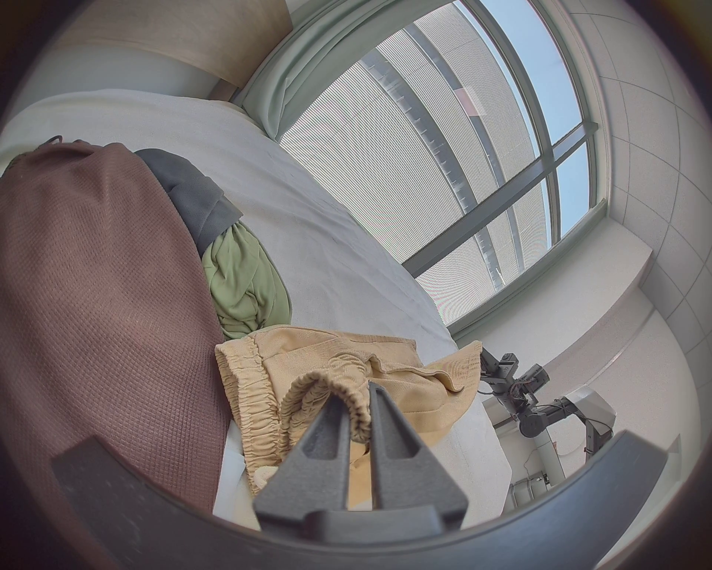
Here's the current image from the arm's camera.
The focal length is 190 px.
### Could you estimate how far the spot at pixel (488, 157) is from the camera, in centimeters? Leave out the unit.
103.8

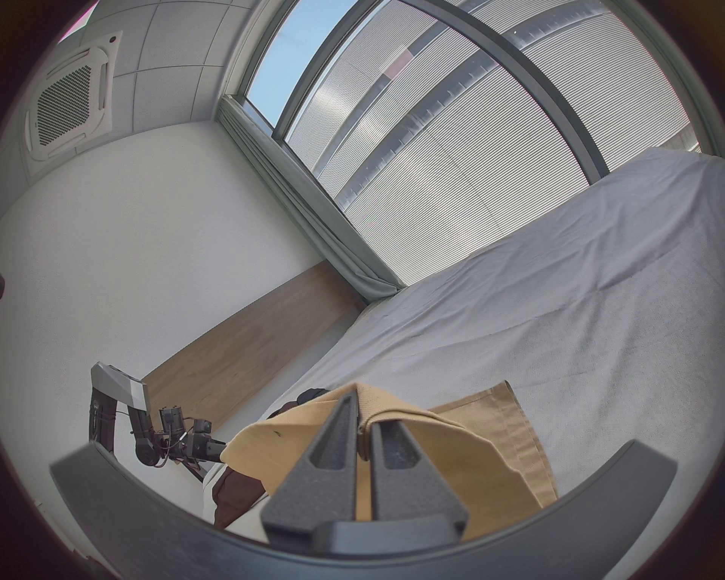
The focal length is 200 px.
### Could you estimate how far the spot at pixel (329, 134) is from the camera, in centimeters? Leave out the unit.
115.2

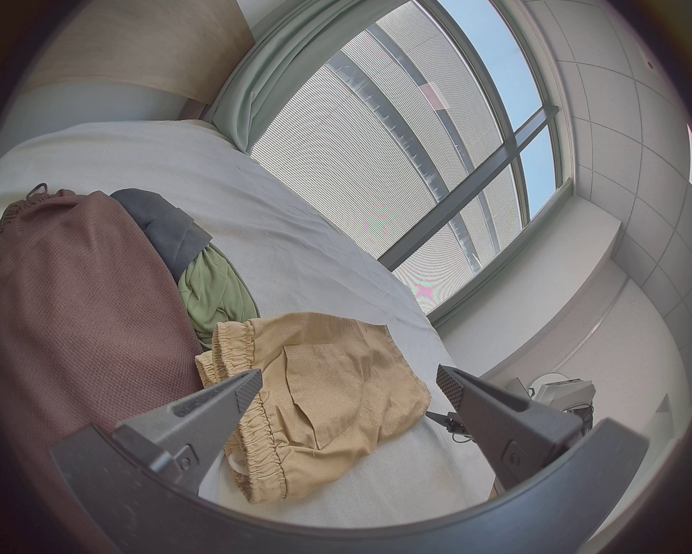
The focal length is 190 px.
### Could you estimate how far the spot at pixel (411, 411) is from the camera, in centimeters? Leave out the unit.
31.8

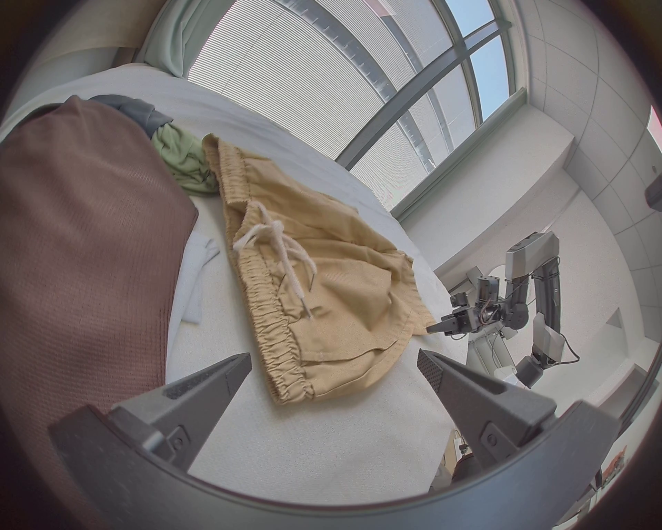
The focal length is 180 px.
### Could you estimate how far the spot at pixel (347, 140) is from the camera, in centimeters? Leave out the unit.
130.0

